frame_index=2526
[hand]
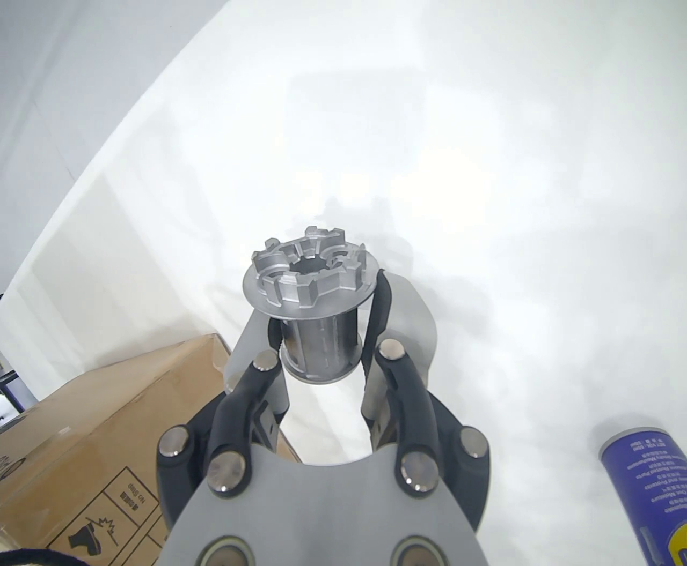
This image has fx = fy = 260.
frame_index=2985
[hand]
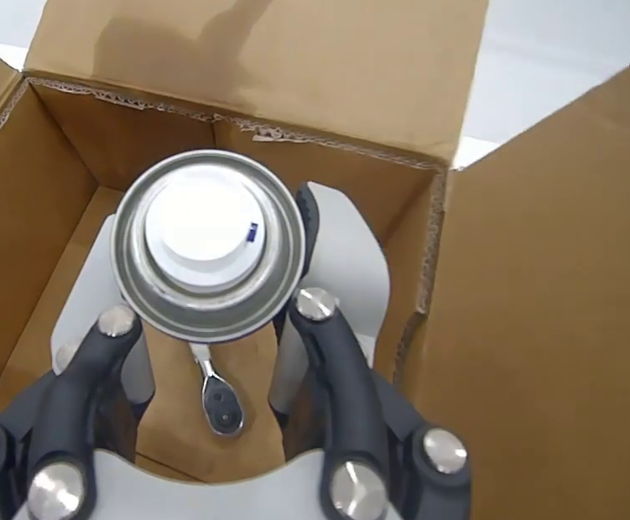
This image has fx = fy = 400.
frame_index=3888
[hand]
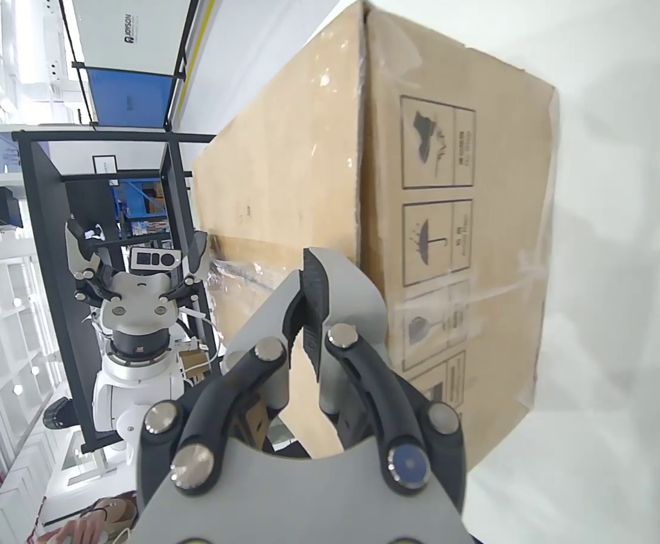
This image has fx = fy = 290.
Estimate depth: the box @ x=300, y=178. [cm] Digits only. 13.9
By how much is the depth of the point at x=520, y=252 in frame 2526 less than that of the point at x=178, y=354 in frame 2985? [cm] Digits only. 22.2
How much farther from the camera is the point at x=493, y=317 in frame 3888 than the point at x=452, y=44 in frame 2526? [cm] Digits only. 6.8
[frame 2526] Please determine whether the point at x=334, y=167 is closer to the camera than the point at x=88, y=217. yep
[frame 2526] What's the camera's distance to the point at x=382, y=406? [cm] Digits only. 8.3
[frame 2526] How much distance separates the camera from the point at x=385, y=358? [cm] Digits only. 8.4
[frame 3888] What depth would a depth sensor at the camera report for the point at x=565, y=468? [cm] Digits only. 22.3
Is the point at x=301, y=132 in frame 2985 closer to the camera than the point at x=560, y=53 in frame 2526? nope
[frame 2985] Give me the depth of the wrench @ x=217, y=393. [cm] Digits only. 33.0
